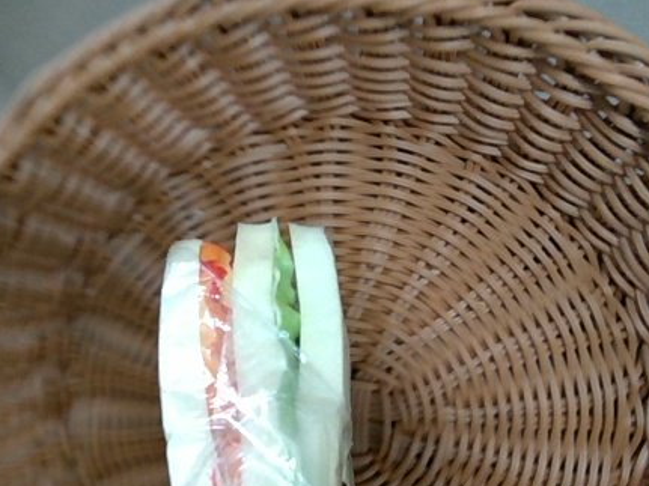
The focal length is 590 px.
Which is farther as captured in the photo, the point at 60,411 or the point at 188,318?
the point at 60,411

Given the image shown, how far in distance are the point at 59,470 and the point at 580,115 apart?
0.734ft

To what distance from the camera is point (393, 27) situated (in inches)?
7.08

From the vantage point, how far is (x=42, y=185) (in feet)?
0.629

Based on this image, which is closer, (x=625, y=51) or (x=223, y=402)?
(x=223, y=402)

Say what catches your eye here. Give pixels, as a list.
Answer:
- clear-wrapped wedge sandwich (256, 425)

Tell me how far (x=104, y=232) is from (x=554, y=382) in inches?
6.79

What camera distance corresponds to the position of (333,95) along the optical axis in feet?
0.672

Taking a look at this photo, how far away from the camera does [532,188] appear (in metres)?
0.210

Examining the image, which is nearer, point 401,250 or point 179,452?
point 179,452

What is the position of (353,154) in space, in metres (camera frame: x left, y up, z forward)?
(-0.010, 0.031, 0.213)

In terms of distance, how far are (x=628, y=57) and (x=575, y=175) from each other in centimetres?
3.9

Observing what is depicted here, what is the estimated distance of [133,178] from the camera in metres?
0.209

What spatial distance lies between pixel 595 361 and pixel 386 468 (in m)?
0.084

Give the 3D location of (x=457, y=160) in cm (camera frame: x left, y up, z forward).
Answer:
(-4.7, 2.9, 21.3)

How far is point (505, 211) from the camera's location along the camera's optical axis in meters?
0.209

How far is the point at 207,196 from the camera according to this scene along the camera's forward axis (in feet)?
0.712

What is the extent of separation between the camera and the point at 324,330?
0.475 feet
